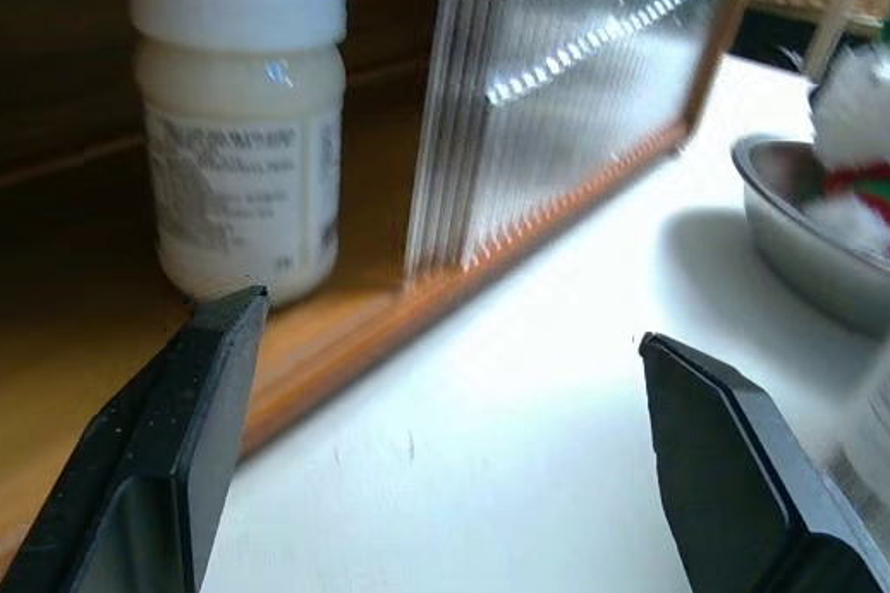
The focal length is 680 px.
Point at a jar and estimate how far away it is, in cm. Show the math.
Location: (239, 71)
Edges: (146, 125), (339, 125)
Apparent size = 339 - 146 = 193 px
True size: about 5.5 cm
Depth = focal length * true size / apparent size = 680 * 5.5 / 193 = 19.4 cm
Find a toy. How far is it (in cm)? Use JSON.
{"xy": [889, 105], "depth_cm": 27.0}
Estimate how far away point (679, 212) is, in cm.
35.5
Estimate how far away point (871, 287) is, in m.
0.264
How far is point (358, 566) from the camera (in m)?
0.181
